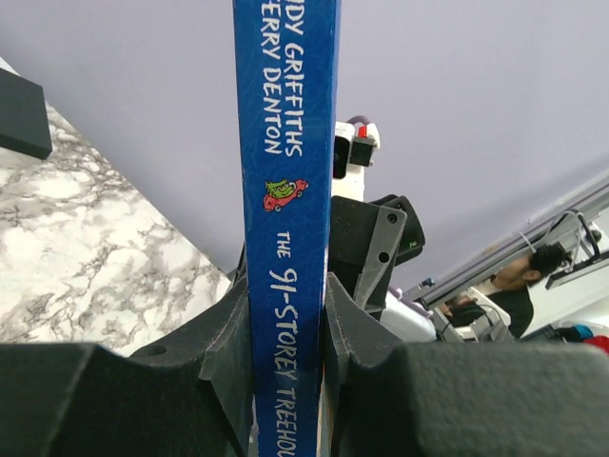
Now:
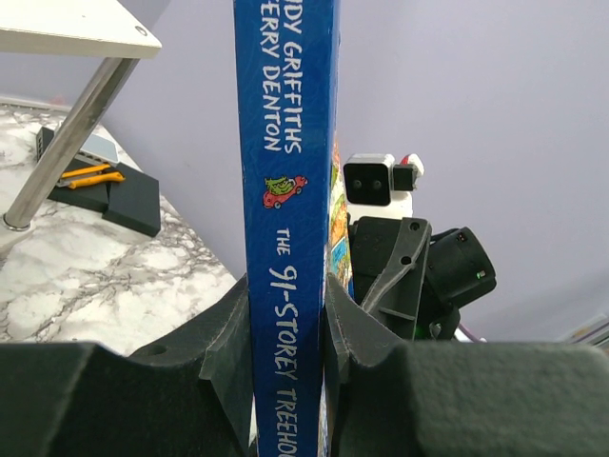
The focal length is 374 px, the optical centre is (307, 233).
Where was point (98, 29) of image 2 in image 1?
out of view
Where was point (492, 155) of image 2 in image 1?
[428, 74]
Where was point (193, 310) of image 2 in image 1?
[105, 244]
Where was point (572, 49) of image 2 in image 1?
out of view
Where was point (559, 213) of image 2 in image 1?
[486, 138]
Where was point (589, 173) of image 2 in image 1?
[517, 98]
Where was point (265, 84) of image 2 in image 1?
moved
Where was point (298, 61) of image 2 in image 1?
moved
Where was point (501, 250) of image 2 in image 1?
[429, 174]
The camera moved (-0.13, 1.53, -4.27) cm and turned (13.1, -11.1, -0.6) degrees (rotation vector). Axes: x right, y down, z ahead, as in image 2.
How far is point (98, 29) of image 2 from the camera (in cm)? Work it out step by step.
In image 1: out of view, so can't triangulate
Depth ≈ 28.1 cm
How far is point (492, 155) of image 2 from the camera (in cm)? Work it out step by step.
In image 1: (428, 74)
Lens distortion: small
With the camera's turn undone = (428, 74) rotated by (-13.1, 11.1, 0.6) degrees = (504, 161)
Parallax in x = 504 − 492 = 12 px
Pixels from centre = 504 − 307 = 197 px
Depth = (focal length × move right − pixels from centre × move ahead) ÷ parallax = (374 × (-0.13) − 197 × (-4.27)) ÷ 12 = (-48.62 − (-841.19)) ÷ 12 = 792.57 ÷ 12 = 66.0 cm
